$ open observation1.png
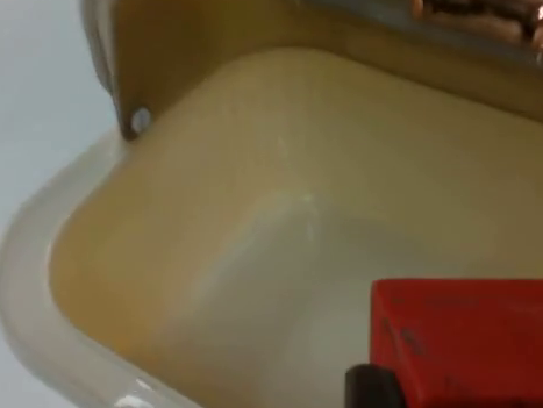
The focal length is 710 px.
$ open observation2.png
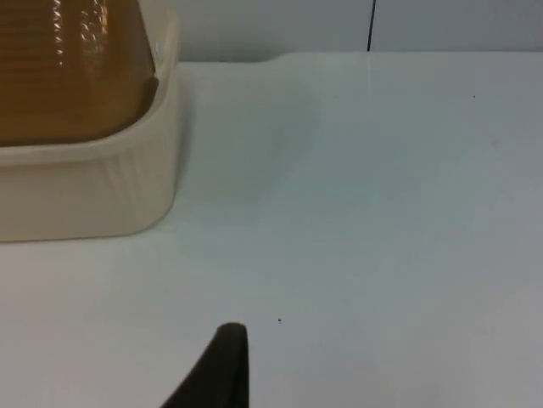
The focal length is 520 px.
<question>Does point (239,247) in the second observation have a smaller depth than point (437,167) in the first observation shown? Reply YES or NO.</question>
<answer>NO</answer>
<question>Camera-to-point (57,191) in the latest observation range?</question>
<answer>456 millimetres</answer>
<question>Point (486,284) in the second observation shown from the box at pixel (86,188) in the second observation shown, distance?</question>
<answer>367 millimetres</answer>
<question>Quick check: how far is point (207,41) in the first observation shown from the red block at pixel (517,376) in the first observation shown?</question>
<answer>307 millimetres</answer>
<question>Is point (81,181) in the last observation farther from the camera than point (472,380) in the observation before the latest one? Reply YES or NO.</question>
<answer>YES</answer>
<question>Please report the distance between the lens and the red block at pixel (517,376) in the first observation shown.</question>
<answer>101 millimetres</answer>
